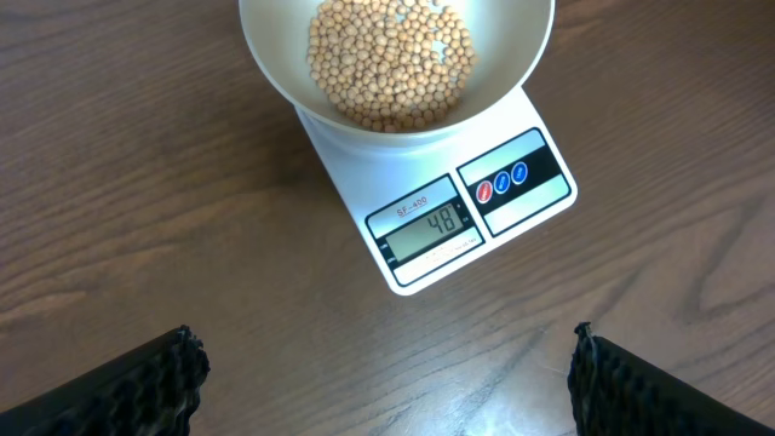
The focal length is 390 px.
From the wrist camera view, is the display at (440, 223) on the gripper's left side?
nope
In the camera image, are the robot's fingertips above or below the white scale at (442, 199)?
below
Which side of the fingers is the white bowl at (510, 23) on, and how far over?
0.072 m to the right
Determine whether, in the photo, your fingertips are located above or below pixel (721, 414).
above
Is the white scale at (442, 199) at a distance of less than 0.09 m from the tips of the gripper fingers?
nope
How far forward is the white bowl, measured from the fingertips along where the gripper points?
~0.193 m
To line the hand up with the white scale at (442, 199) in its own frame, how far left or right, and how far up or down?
0.036 m to the right, then 0.036 m down
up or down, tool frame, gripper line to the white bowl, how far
0.074 m up
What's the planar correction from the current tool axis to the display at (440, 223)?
0.034 m to the right, then 0.051 m down
